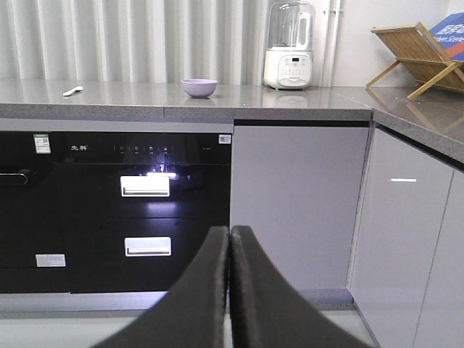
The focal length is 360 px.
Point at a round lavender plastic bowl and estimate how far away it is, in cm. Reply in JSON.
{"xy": [199, 88], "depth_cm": 128.4}
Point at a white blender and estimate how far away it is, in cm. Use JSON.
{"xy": [288, 44], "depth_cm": 162.7}
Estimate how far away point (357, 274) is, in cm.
133.5
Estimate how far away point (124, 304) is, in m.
1.42
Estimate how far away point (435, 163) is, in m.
0.89
